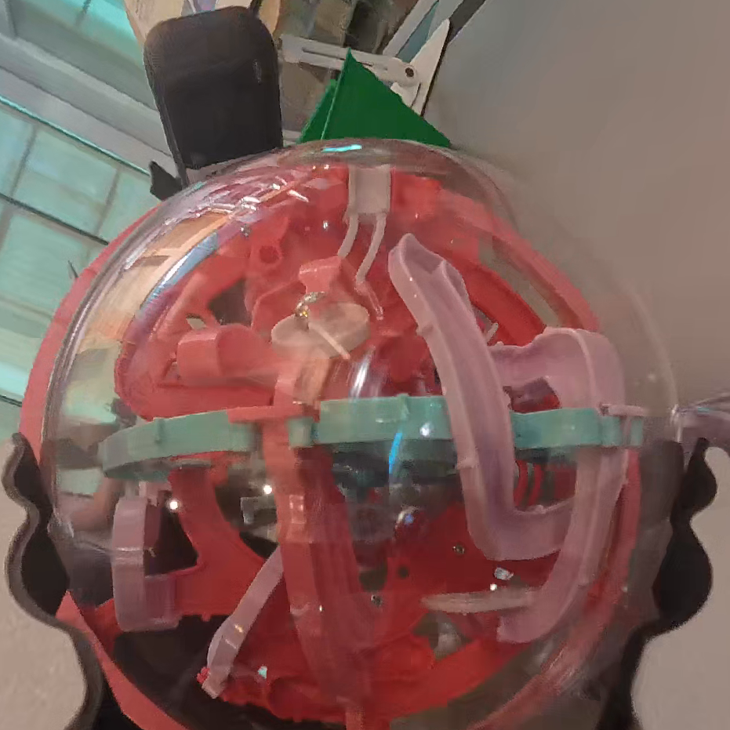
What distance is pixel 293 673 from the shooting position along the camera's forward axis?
4.37 inches

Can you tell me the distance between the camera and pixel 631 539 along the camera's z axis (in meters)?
0.114

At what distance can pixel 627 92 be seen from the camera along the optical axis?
33.4cm

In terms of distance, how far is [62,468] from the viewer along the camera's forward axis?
12.2 centimetres

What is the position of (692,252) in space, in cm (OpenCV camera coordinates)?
(11.9, -3.8, 24.3)

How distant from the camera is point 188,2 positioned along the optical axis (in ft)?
2.186

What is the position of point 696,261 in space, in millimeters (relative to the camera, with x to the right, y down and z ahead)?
(118, -34, 238)

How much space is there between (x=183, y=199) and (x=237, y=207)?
0.046ft

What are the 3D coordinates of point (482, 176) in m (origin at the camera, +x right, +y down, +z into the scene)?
(0.025, -0.039, 0.149)

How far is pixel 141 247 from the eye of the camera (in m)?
0.140

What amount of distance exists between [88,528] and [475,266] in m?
0.093

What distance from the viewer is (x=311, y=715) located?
4.27 inches

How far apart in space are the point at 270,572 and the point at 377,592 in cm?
2.0

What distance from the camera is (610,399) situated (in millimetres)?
115

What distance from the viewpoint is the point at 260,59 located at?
0.238 m
